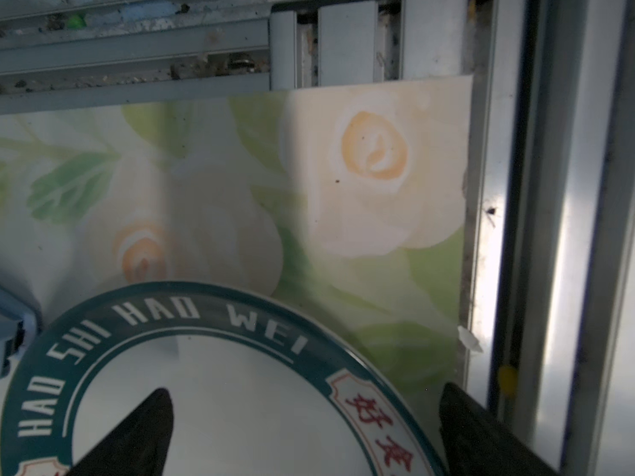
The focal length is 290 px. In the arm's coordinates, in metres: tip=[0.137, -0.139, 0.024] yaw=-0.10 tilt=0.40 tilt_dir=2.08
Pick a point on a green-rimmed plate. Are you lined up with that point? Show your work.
Green-rimmed plate: pixel (239, 410)
Spot straight below the gripper: (305, 377)
Error right in the image ≈ -0.027 m
Error up in the image ≈ -0.018 m
Image right, in the arm's axes = (cos(yaw), sin(yaw)) = (cos(-0.10), sin(-0.10)) = (0.995, -0.100)
Image up, in the arm's axes = (-sin(yaw), cos(yaw)) = (0.100, 0.995)
Move = error right × image right + error up × image up = -0.027 × (0.995, -0.100) + (-0.018) × (0.100, 0.995) = (-0.029, -0.015) m
New position = tip + move = (0.137, -0.139) + (-0.029, -0.015) = (0.108, -0.154) m
Length of the move = √((-0.029)² + (-0.015)²) = 0.033 m
Lined up (within 0.02 m)? 0.033 ≥ 0.02, so no
